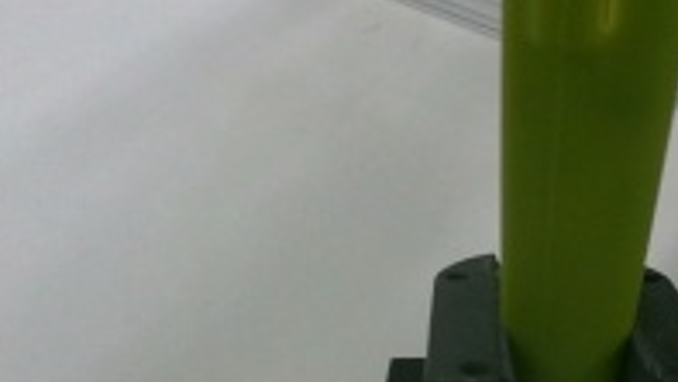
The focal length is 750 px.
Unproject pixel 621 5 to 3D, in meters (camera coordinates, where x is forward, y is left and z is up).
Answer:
(0.060, -0.023, 0.015)

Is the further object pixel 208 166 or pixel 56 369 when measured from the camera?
pixel 208 166

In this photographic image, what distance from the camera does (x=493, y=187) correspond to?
0.803 ft

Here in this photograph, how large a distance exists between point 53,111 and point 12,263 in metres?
0.067

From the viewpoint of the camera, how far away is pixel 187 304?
0.738 feet

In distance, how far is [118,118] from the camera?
0.283 meters

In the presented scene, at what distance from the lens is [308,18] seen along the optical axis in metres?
0.315

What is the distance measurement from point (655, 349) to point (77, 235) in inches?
8.05

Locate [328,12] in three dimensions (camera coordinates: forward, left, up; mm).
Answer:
(318, 2, 72)

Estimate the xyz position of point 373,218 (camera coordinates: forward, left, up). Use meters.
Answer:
(0.241, -0.012, -0.009)

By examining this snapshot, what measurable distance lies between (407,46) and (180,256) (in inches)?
4.84

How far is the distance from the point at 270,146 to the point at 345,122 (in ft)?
0.091

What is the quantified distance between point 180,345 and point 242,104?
0.100 meters

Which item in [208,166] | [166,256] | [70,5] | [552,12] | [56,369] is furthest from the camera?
[70,5]

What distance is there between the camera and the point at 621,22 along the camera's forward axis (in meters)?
0.061

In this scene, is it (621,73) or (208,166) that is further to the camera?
(208,166)

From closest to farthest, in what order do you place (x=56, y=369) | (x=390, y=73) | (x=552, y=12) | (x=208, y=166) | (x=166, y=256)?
1. (x=552, y=12)
2. (x=56, y=369)
3. (x=166, y=256)
4. (x=208, y=166)
5. (x=390, y=73)

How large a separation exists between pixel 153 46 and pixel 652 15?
0.270 meters

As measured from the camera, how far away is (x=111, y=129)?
0.279m

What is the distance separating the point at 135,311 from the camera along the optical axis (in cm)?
22.5

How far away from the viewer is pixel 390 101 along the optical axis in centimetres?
27.8

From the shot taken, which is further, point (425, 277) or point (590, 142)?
point (425, 277)

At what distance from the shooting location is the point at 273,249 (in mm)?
236
